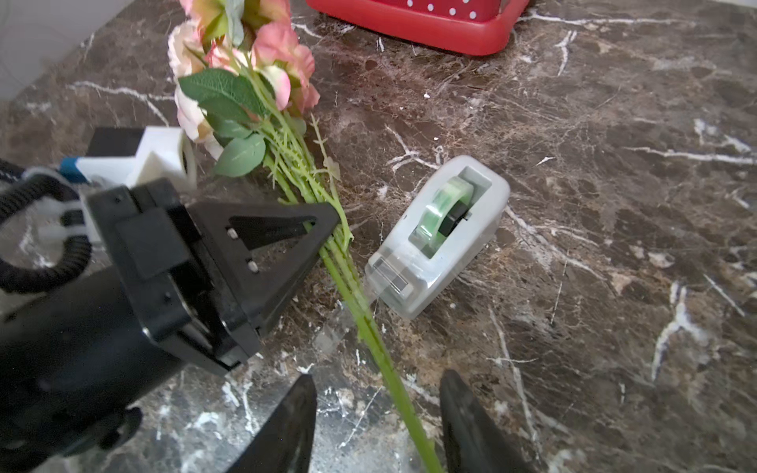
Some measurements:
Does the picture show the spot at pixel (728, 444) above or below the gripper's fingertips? below
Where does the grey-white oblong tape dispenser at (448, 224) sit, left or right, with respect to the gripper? right
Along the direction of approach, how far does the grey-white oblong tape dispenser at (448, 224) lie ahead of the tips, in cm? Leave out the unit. 10.3
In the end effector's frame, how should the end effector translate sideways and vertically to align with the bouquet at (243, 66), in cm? left: 9.8; up: 10.4
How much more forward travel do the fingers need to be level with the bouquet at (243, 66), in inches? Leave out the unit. 6.2
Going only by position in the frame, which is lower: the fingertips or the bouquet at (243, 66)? the fingertips
